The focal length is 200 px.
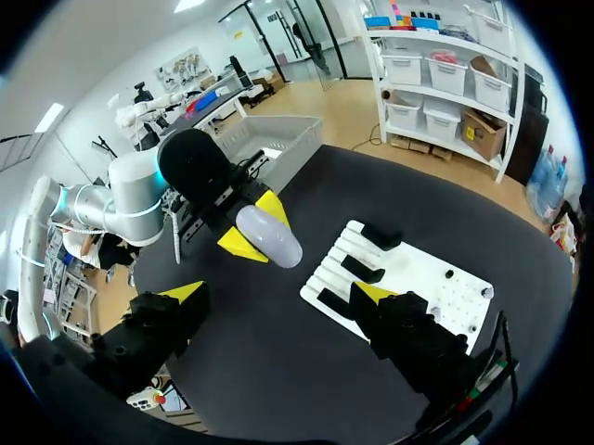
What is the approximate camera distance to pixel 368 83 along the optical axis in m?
2.378

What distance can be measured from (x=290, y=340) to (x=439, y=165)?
1620mm

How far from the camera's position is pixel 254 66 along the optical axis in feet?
12.045

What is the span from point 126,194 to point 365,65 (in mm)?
3619

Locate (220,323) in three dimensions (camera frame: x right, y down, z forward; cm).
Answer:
(-12.0, 19.7, 30.9)

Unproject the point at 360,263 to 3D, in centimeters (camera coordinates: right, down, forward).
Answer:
(10.8, 6.8, 26.2)

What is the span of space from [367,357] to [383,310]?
21.3 centimetres

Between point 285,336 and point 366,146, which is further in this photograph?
point 366,146

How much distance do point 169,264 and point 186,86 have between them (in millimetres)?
4316

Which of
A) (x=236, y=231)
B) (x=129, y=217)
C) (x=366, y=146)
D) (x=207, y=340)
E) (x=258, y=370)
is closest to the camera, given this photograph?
(x=236, y=231)

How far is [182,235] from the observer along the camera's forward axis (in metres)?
0.199

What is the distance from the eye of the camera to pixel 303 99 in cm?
267.7

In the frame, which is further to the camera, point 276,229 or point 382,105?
point 382,105

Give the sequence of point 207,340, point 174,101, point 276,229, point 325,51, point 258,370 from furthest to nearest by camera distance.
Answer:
point 325,51, point 174,101, point 207,340, point 258,370, point 276,229

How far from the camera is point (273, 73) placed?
3439mm

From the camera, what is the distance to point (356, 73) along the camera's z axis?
2574 mm

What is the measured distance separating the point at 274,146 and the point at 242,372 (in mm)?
593

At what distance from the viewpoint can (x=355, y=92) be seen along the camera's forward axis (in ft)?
7.554

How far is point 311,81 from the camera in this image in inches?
126.47

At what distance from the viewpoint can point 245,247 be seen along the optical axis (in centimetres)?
15.0

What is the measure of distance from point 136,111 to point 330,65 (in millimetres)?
3242

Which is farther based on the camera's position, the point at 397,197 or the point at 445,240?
the point at 397,197

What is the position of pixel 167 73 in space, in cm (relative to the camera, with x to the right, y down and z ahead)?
(-238.9, -289.5, 263.5)
